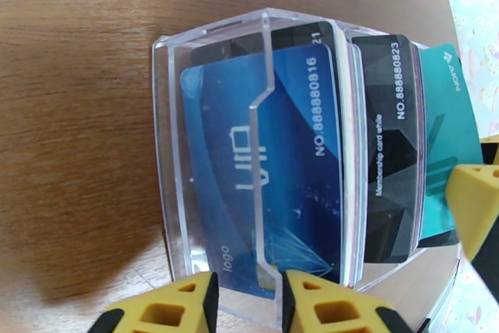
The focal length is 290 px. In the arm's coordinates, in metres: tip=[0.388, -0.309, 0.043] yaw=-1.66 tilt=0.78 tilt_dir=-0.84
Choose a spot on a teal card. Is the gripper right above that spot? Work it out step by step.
Teal card: pixel (452, 132)
Going straight down, the gripper lands at: (260, 277)
Error right in the image ≈ 0.073 m
Error up in the image ≈ 0.051 m
Image right, in the arm's axes = (cos(yaw), sin(yaw)) = (cos(-1.66), sin(-1.66)) = (-0.089, -0.996)
Image up, in the arm's axes = (-sin(yaw), cos(yaw)) = (0.996, -0.089)
Move = error right × image right + error up × image up = 0.073 × (-0.089, -0.996) + 0.051 × (0.996, -0.089) = (0.044, -0.077) m
Goal = tip + move = (0.388, -0.309) + (0.044, -0.077) = (0.432, -0.386) m
Length of the move = √(0.044² + (-0.077)²) = 0.089 m
Lined up (within 0.02 m)? 0.089 ≥ 0.02, so no
